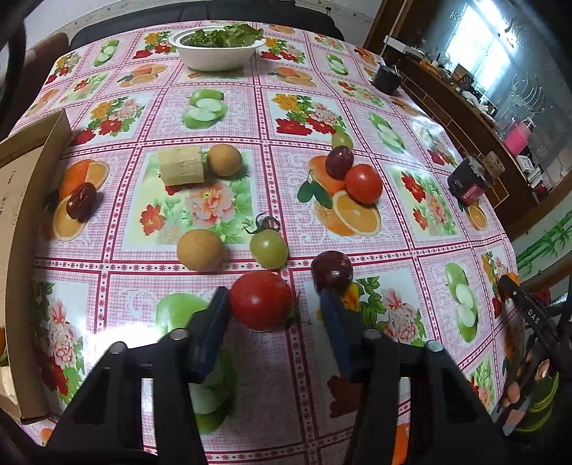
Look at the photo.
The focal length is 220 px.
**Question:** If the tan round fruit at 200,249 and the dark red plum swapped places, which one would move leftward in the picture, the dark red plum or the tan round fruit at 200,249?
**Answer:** the dark red plum

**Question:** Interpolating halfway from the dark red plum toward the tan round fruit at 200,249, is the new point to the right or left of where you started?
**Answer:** left

